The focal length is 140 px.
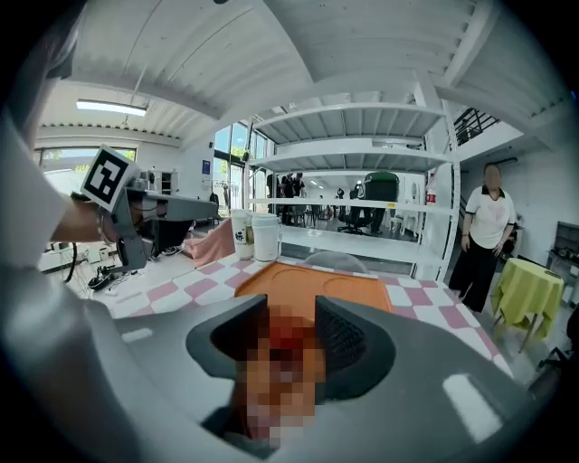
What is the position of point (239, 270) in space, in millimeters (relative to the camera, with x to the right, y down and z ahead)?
(-168, 133, 418)

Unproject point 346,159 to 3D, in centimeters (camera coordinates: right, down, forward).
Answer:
(53.2, -68.1, 118.9)

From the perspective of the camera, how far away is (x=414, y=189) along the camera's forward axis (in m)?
3.093

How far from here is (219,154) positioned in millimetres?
4376

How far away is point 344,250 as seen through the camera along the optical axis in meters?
1.083

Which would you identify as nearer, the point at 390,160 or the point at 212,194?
the point at 390,160

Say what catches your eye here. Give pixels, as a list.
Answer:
- box [312, 283]
- red cap [288, 337]

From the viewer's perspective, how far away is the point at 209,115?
74.79 inches

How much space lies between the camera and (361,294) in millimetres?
282

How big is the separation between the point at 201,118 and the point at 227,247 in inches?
120.81

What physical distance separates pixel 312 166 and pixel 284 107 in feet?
17.950

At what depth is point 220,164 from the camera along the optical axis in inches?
177.57

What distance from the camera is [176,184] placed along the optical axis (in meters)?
2.792

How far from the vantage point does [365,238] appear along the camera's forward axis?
146.2cm

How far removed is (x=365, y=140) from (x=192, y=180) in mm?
7216

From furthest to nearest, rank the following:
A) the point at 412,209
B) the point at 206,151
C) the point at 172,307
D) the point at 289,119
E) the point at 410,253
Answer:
the point at 206,151
the point at 289,119
the point at 410,253
the point at 412,209
the point at 172,307

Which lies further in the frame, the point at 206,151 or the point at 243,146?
the point at 243,146

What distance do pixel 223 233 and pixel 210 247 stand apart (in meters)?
0.226
